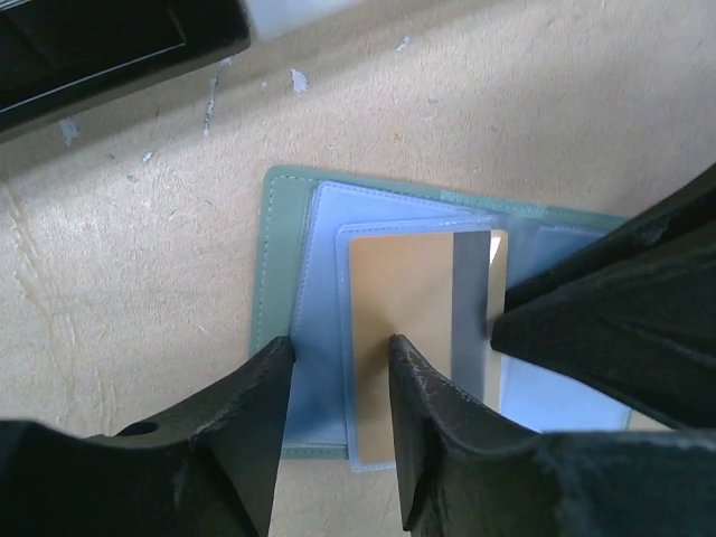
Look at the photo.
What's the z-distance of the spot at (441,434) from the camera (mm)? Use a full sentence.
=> From the look of it, the spot at (441,434) is 68 mm from the camera.
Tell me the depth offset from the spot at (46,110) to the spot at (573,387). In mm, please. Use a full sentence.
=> From the viewpoint, the spot at (573,387) is farther than the spot at (46,110) by approximately 78 mm.
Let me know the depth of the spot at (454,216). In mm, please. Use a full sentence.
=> The estimated depth of the spot at (454,216) from the camera is 157 mm.
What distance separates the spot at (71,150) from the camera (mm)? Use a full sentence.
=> The depth of the spot at (71,150) is 130 mm.
